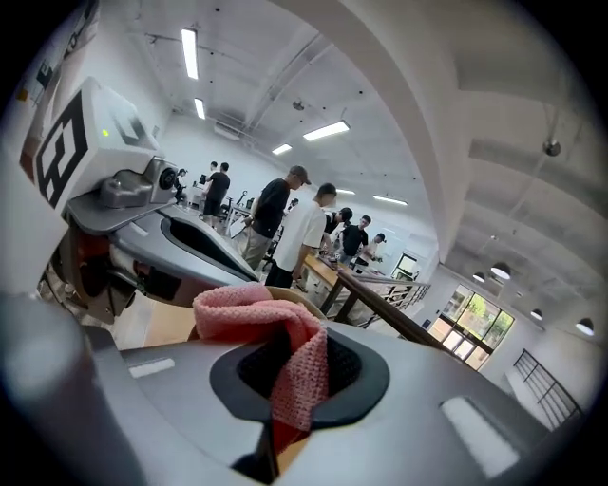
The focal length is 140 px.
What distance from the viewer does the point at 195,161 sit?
13.944 ft

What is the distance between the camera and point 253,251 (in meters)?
1.76

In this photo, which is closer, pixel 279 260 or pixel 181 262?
pixel 181 262

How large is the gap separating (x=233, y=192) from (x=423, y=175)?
19.758 ft

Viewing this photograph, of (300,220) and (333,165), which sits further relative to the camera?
(333,165)

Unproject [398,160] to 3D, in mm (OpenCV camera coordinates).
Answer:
(2732, -2473, 3283)

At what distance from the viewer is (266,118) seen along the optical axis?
12.149 ft

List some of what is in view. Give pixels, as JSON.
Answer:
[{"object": "cloth", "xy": [303, 365]}]

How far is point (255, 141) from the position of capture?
481.1 centimetres

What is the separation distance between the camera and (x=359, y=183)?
6.03 metres

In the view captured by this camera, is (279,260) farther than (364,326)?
No

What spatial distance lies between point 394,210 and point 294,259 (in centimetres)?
554.6

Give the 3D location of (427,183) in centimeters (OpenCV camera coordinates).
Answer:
(142.3, -73.3, 126.1)

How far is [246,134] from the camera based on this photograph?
14.269 feet

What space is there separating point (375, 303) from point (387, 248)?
5410 millimetres

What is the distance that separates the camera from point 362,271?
3241mm

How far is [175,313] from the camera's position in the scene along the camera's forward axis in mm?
409

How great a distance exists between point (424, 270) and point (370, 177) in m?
4.05
